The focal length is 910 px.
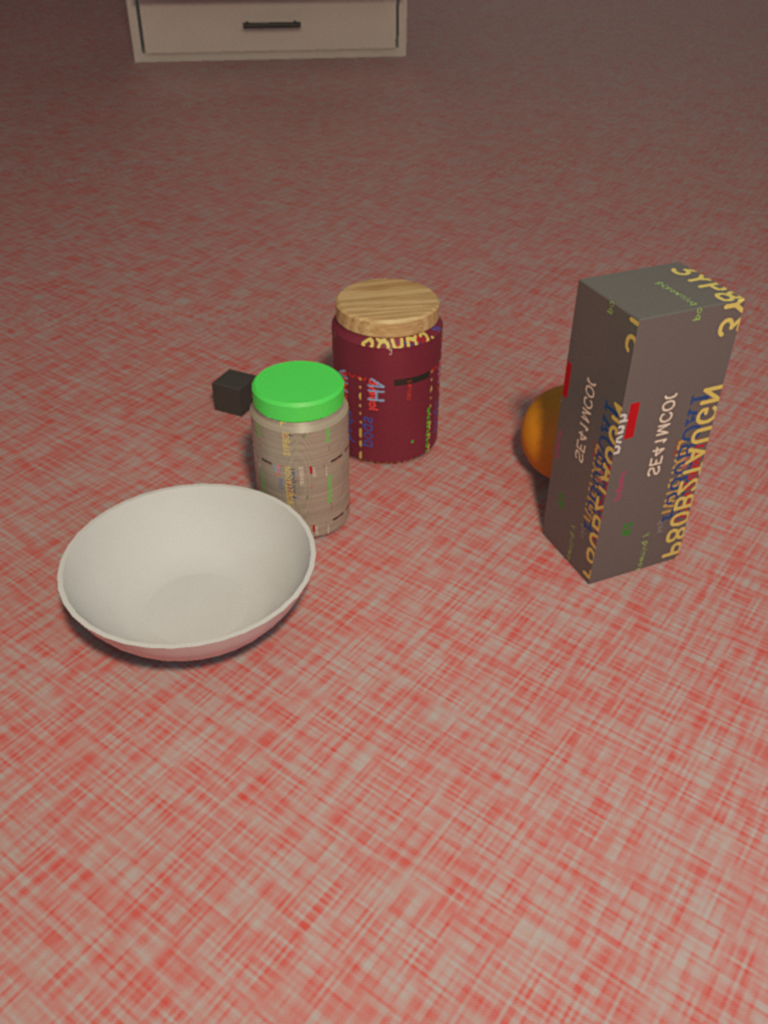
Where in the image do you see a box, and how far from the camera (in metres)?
[636,415], 0.550 metres

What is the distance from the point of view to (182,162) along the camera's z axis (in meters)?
1.39

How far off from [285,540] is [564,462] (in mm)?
196

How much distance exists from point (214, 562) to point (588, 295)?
305 mm

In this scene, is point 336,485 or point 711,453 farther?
point 711,453

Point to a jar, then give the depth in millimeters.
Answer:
[389,367], 682 millimeters

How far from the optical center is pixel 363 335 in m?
0.68

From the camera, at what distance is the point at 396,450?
728 millimetres

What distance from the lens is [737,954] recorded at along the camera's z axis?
42.3 cm

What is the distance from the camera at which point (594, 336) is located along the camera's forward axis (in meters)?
0.55

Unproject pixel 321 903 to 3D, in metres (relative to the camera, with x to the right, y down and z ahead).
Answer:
(-0.030, 0.190, 0.441)

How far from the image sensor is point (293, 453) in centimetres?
61.2

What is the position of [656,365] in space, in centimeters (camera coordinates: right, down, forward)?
(15.9, -8.6, 53.2)

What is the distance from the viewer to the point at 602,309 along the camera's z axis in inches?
21.13

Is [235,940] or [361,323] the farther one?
[361,323]

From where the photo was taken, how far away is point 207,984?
41.0 cm

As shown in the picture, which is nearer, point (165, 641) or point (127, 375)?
point (165, 641)

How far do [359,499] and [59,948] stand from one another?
0.38 metres

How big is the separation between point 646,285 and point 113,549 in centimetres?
38.0
